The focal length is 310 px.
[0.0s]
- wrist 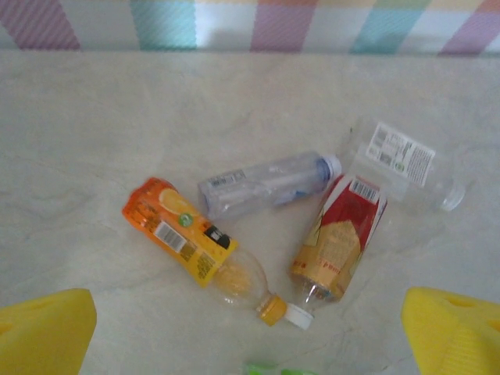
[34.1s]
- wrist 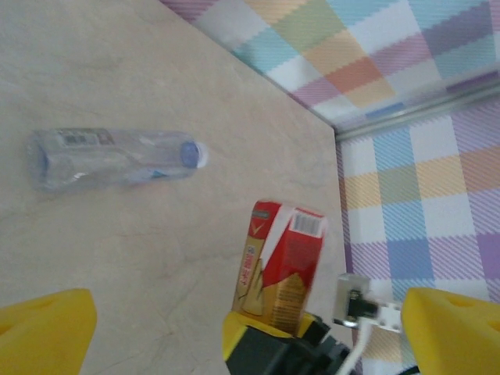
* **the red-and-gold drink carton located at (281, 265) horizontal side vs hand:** Right.
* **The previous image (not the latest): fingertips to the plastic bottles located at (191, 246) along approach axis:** 0.190 m.
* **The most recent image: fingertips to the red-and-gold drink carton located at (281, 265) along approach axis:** 0.144 m.
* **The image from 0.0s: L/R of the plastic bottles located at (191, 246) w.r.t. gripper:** Left.
